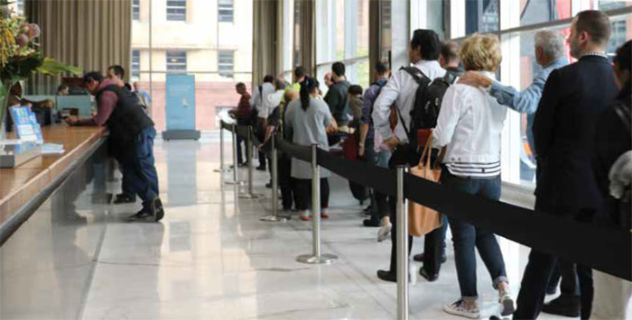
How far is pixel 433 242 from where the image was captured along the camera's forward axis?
5.06 m

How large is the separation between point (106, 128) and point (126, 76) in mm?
13387

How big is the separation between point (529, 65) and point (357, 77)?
5.21m

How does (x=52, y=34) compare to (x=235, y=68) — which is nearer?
(x=52, y=34)

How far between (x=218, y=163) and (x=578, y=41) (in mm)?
11440

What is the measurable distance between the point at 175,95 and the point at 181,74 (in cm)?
91

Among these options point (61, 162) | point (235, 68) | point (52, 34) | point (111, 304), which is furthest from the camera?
point (235, 68)

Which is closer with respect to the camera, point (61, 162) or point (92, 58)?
point (61, 162)

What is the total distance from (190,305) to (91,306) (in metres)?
0.57

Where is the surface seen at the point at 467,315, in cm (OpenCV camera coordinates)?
(81, 84, 414)

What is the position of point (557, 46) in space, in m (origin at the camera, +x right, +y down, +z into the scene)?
(1.30, -0.61, 4.13)

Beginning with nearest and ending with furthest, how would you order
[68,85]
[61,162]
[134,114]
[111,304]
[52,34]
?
[61,162] < [111,304] < [134,114] < [68,85] < [52,34]

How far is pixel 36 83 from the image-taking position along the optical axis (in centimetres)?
2005

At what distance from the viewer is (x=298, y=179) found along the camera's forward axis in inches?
313

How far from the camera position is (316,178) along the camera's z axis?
5.71 metres

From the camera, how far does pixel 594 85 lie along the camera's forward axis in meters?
3.29

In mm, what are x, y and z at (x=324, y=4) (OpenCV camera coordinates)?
(180, -3264, 16172)

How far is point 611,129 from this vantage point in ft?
7.84

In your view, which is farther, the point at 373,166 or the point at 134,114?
the point at 134,114

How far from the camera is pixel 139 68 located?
74.7ft

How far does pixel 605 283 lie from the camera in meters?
2.69

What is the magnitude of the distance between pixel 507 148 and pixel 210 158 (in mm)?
8919

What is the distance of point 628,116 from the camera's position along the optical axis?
2.30 m
